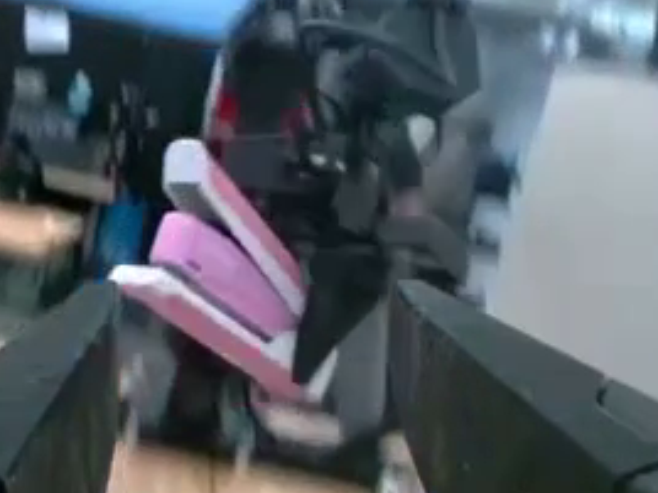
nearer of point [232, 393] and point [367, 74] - Point [367, 74].
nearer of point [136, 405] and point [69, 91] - Point [136, 405].
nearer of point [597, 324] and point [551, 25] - Point [597, 324].
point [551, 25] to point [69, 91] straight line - 2.93 m.
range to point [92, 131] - 4.93 m.
